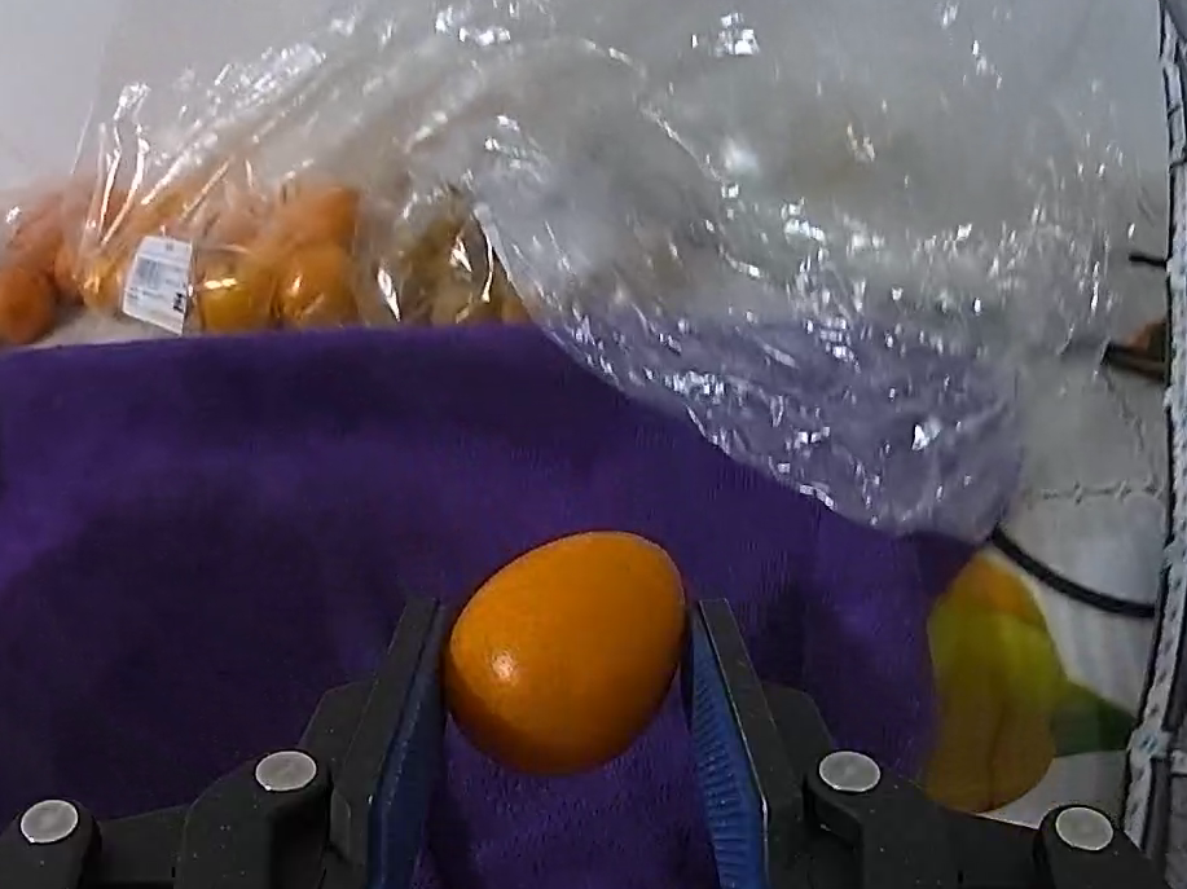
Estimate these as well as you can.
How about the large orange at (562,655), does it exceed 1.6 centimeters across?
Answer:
Yes
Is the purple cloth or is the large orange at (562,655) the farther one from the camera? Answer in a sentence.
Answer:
Measured from the camera, the farther of the purple cloth and the large orange at (562,655) is the purple cloth.
